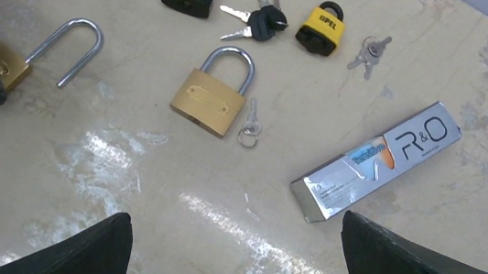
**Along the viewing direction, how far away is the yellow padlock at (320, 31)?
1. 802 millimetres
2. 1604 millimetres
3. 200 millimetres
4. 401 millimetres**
4

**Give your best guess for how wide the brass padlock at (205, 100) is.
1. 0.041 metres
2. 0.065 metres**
2

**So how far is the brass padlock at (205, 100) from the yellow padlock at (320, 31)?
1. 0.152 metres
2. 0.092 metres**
1

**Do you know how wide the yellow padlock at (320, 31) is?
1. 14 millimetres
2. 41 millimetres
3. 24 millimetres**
2

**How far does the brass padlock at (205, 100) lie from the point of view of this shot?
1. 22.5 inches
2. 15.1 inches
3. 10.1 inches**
2

